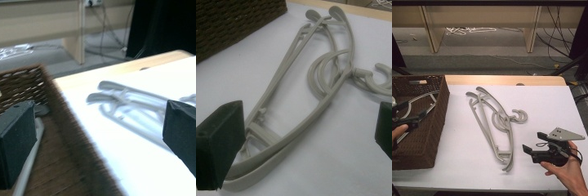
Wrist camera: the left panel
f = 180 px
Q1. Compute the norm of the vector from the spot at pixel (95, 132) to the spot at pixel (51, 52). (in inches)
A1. around 73.1 inches

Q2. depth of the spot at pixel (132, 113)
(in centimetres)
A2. around 41.5 centimetres

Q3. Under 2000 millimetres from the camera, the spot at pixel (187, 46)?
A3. yes

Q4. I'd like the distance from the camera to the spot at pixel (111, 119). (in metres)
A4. around 0.394 metres

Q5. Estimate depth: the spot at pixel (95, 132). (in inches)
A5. around 14.3 inches

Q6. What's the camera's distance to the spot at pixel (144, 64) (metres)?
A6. around 0.631 metres

